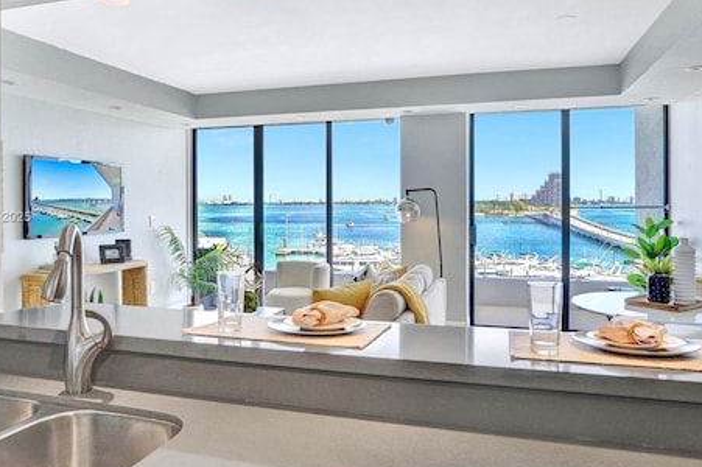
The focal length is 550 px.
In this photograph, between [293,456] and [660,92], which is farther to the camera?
[660,92]

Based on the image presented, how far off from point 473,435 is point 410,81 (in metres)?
4.48

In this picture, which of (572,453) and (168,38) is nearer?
(572,453)

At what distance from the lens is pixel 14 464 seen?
1176 mm

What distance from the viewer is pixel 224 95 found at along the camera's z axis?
576 centimetres

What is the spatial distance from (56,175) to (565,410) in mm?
4722

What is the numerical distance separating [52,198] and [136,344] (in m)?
3.83

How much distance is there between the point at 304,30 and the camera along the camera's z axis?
368 centimetres

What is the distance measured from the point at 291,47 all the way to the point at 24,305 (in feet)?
9.70

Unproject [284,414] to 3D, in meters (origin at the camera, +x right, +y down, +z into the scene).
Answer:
(-0.15, 0.41, 1.25)

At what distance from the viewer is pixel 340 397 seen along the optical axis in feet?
4.18

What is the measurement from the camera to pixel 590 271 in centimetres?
566

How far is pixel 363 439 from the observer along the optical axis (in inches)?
44.3

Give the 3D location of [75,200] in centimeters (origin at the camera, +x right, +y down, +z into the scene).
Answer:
(-248, -30, 487)

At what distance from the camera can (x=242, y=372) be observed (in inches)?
53.2

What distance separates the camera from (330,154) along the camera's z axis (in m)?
6.31

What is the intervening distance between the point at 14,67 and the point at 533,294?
3.80m

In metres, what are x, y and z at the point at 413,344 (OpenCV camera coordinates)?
(0.15, 0.27, 1.36)

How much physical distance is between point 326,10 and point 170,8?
36.3 inches

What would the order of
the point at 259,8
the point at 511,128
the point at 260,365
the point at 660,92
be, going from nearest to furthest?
the point at 260,365 → the point at 259,8 → the point at 660,92 → the point at 511,128

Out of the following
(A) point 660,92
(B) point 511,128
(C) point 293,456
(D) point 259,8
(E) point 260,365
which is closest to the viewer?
(C) point 293,456

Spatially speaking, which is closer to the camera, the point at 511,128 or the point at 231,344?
the point at 231,344

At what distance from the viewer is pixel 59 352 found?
1.53 metres
